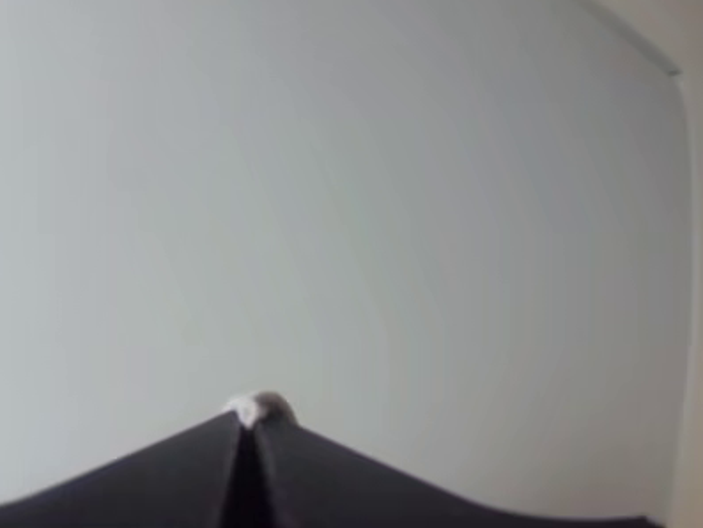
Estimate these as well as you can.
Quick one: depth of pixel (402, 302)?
Around 588 millimetres
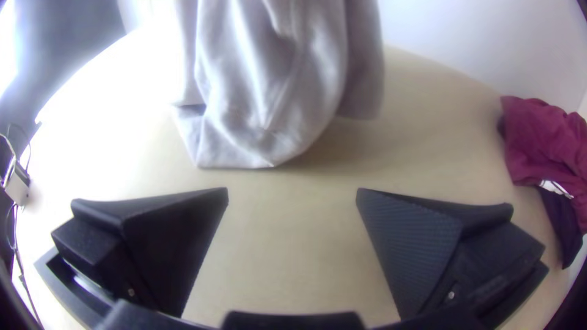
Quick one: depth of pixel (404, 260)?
Around 62 millimetres
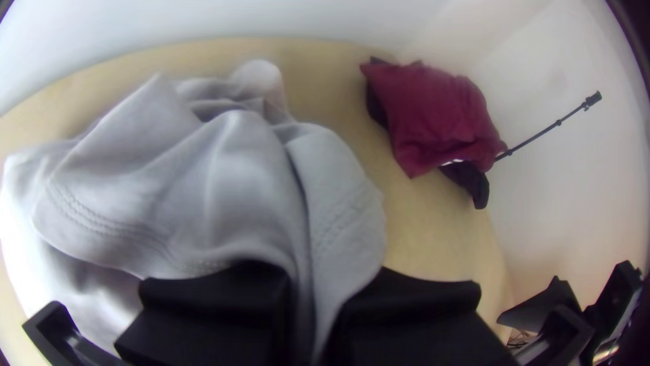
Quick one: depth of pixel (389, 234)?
Around 248 millimetres
